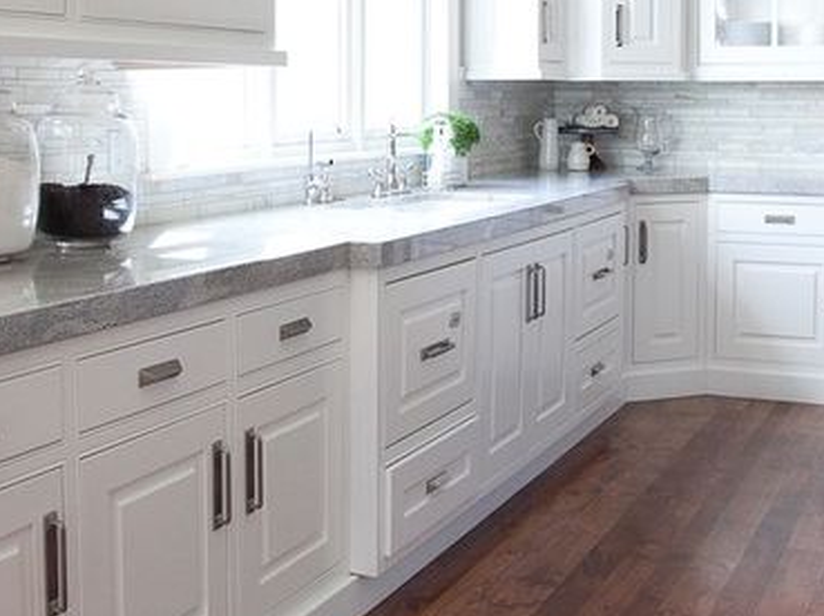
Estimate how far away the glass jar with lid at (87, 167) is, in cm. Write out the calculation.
Edges: (86, 67), (89, 246)
Actual size ≈ 36.7 cm
Size in pixels = √((89 − 86)² + (246 − 67)²) = 179 px
Focal length ≈ 1360 px
Depth = focal length × actual size / size in pixels = 1360 × 36.7 / 179 = 278.8 cm
